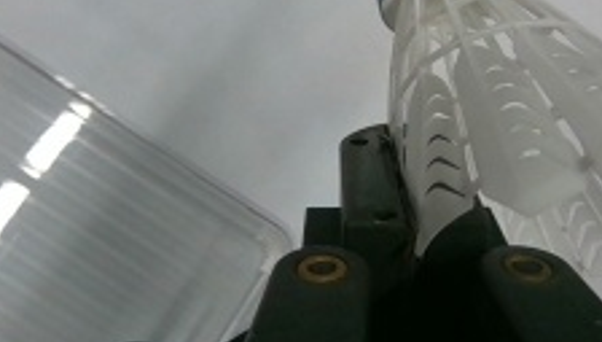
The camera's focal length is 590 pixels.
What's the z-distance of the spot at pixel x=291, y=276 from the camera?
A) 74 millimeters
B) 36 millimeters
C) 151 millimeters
A
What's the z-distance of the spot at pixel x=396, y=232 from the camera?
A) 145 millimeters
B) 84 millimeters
B
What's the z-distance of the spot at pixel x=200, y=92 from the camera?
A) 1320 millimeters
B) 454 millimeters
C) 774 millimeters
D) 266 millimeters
D
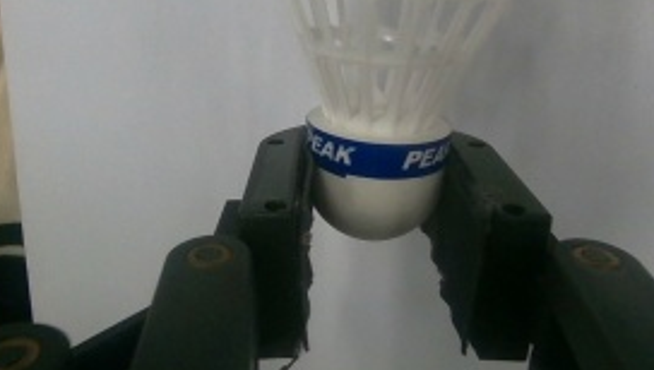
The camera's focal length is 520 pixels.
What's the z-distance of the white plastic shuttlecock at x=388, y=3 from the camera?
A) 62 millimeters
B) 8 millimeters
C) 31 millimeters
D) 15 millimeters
A
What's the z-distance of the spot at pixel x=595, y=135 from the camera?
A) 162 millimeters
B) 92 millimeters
A
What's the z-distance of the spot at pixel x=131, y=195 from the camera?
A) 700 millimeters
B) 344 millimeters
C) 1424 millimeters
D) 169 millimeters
D
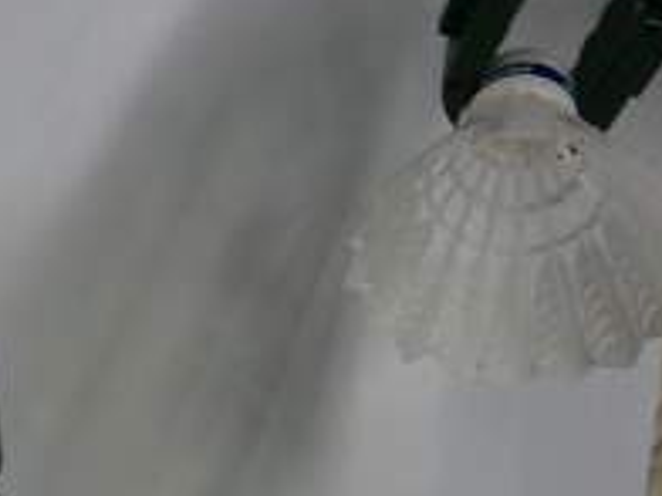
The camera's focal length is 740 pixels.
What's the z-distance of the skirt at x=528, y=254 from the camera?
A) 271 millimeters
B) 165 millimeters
B
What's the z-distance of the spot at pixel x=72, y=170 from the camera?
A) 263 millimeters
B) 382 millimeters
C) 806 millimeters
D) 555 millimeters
A
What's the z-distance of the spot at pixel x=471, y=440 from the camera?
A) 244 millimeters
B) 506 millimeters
A
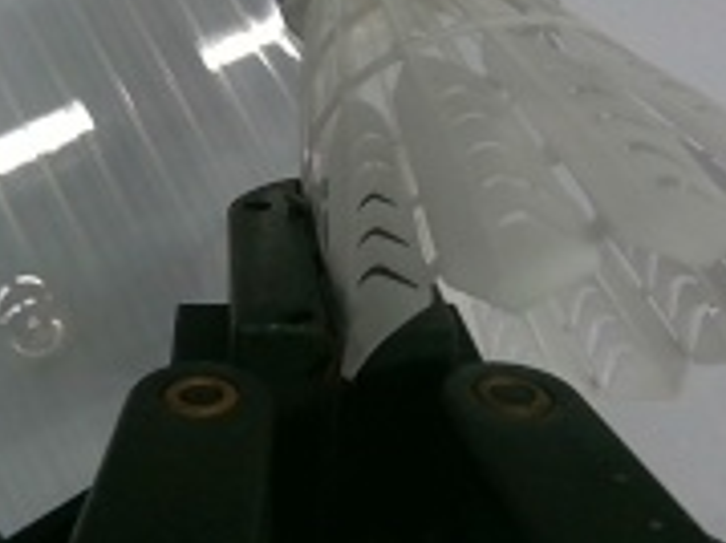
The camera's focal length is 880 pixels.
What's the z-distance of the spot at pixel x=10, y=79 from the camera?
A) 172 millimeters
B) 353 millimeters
A
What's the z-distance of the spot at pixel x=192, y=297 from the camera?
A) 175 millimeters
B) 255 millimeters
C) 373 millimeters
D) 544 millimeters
A
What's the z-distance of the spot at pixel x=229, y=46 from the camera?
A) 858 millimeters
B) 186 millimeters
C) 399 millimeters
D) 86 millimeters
B
